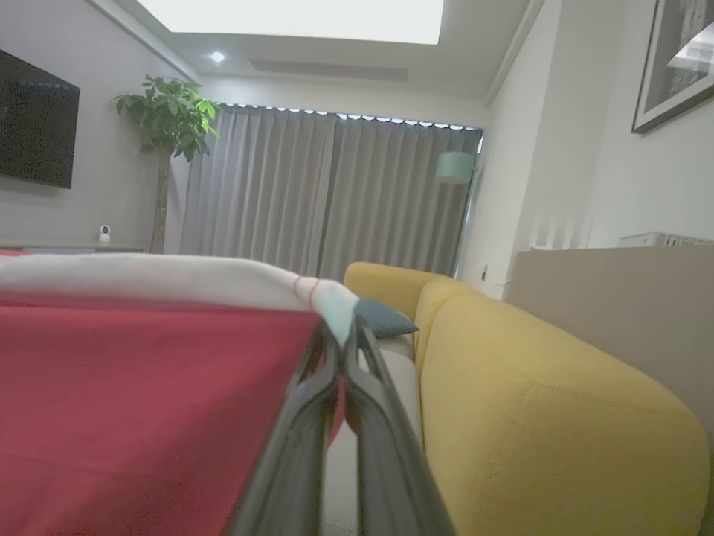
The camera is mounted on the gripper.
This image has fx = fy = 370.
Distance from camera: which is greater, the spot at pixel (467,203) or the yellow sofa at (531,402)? the spot at pixel (467,203)
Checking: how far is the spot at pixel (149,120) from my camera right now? 307.7 cm
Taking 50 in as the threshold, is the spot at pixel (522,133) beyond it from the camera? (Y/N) Y
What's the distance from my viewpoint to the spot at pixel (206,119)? 338.9 cm
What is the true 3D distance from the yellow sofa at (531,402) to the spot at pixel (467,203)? 342.0 cm
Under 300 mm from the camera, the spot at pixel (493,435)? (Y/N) N
